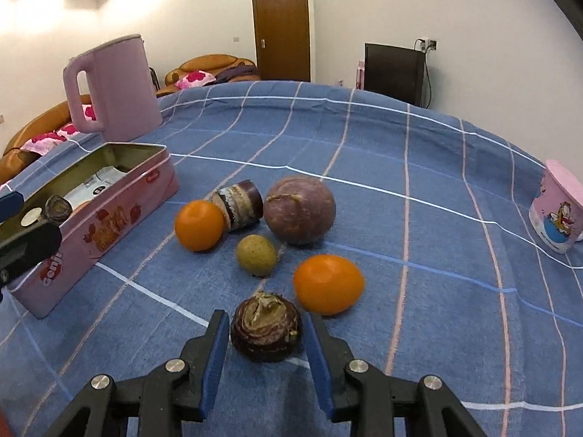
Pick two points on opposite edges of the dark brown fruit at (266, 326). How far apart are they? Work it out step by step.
Actual span ≈ 3.5 cm
Endpoints: (261, 362), (271, 293)
Span in pixels = sqrt((271 - 261)^2 + (362 - 293)^2) = 70 px
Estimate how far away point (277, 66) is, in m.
3.42
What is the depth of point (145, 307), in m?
0.15
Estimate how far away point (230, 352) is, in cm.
13.2
